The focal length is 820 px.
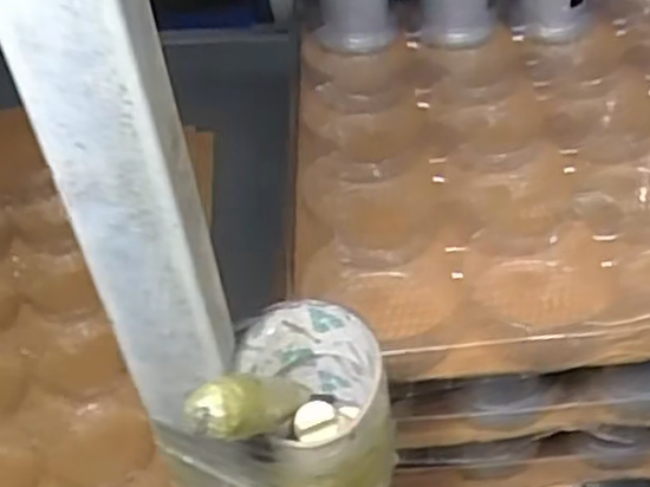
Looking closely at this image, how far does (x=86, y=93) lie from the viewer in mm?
285

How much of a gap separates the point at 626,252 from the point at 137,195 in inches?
16.22

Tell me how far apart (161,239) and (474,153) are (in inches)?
15.74

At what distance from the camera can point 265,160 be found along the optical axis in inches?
50.62

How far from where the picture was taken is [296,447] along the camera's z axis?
1.247ft

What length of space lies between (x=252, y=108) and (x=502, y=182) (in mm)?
690

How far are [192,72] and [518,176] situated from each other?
0.711 m

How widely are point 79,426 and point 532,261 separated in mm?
491

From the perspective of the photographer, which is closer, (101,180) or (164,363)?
(101,180)

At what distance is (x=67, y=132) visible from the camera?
0.297 m

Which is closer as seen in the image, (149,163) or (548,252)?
(149,163)

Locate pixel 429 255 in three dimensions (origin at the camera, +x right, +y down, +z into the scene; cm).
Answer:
(8.1, 0.9, 61.8)

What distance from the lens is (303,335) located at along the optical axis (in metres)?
0.459

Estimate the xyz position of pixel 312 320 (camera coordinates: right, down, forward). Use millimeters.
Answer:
(-5, 42, 451)

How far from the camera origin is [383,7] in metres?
0.861

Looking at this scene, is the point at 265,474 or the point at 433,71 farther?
the point at 433,71

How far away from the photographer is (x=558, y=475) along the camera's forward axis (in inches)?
25.88

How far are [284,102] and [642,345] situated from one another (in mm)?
881

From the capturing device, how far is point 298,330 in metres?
0.456

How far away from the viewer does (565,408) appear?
1.914 feet

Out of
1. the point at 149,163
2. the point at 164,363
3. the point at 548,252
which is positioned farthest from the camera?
the point at 548,252

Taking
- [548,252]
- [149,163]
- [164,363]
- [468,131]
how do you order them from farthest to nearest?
[468,131], [548,252], [164,363], [149,163]

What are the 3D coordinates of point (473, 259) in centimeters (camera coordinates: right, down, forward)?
(11.2, 1.2, 60.5)
